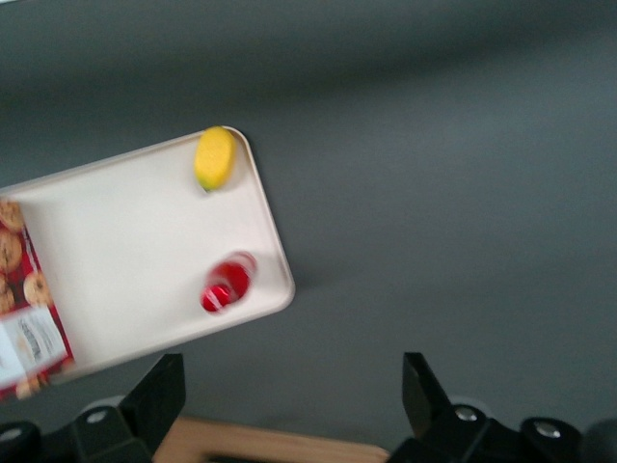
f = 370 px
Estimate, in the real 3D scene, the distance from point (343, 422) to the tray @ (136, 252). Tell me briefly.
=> Somewhere around 15.5 in.
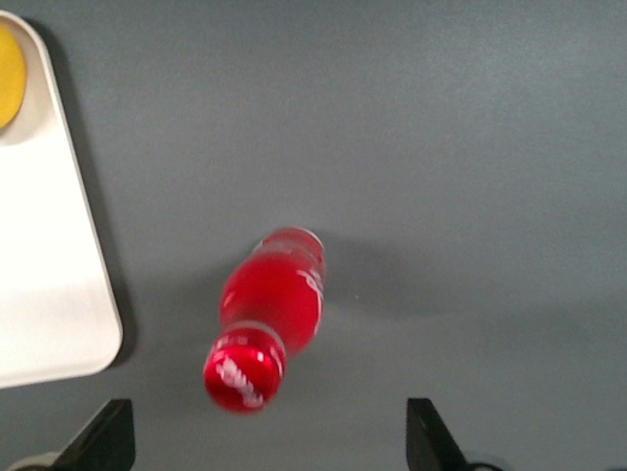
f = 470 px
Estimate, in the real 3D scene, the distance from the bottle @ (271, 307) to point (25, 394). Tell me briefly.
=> Somewhere around 11.5 in.
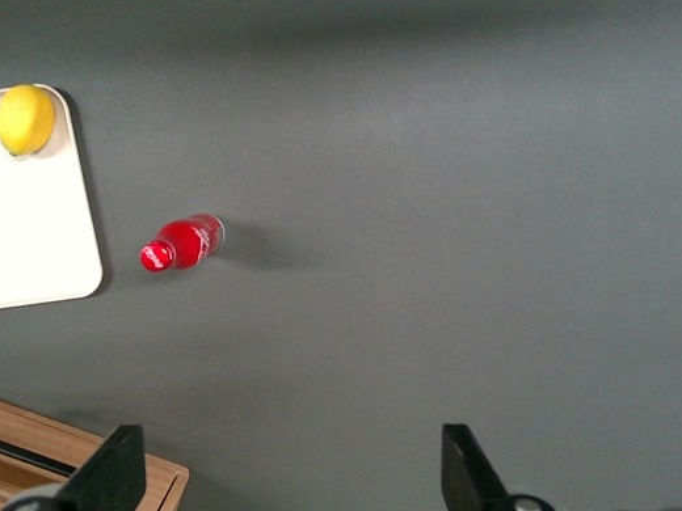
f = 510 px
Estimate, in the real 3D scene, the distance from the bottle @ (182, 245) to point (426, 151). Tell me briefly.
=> Somewhere around 12.7 in.
